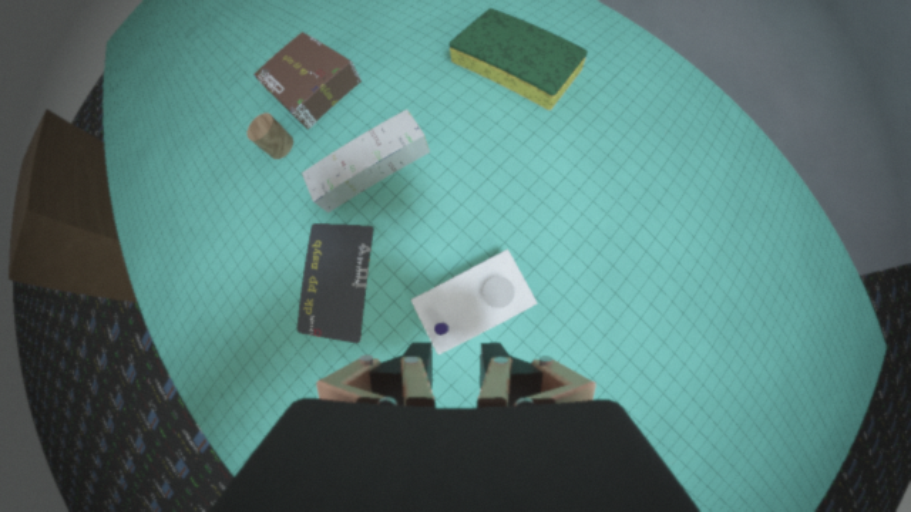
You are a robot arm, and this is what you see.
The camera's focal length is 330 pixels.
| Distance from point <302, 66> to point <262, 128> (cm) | 7.4 |
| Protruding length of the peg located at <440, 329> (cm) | 1.4 |
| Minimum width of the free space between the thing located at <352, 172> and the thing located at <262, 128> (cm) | 5.1 |
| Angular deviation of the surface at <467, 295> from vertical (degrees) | 90 |
